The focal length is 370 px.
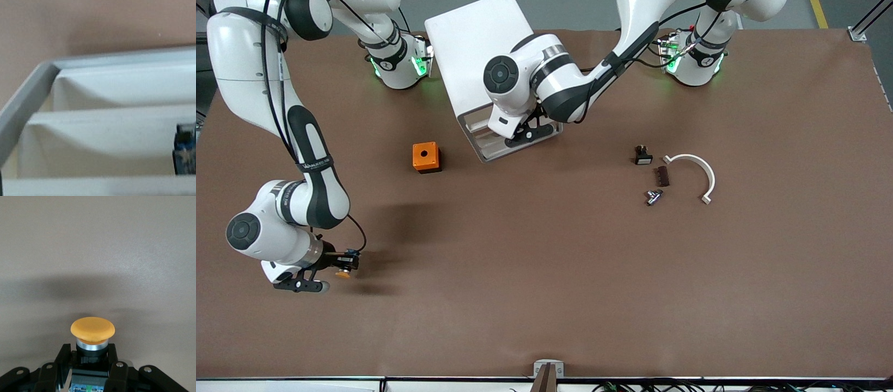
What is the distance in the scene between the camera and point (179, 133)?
239mm

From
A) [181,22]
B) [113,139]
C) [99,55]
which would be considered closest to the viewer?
[113,139]

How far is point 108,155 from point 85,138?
2.1cm

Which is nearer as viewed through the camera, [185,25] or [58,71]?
[185,25]

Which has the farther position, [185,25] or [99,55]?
[99,55]

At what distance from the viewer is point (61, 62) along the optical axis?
326mm

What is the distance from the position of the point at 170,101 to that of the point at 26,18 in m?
0.147

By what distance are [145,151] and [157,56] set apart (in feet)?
0.273

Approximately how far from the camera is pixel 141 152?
0.848 feet

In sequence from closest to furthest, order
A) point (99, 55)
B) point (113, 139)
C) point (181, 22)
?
point (113, 139) → point (181, 22) → point (99, 55)

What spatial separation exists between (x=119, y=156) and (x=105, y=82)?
7.3 centimetres

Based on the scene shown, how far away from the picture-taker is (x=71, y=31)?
32.8 cm

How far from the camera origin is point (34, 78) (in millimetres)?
309

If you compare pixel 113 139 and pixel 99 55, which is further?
pixel 99 55

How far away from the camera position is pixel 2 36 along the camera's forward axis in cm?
35.0

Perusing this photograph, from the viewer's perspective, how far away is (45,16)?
32.7 centimetres

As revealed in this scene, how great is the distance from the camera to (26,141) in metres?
0.262

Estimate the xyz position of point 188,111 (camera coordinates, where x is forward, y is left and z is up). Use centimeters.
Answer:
(23.3, -5.8, -0.8)

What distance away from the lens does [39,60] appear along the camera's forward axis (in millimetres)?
353

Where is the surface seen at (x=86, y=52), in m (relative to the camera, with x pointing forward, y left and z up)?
(0.335, 0.010, 0.042)

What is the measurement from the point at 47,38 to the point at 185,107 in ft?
0.512

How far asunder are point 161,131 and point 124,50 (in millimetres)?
103

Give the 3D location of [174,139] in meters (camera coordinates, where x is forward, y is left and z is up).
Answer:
(0.247, -0.051, -0.027)
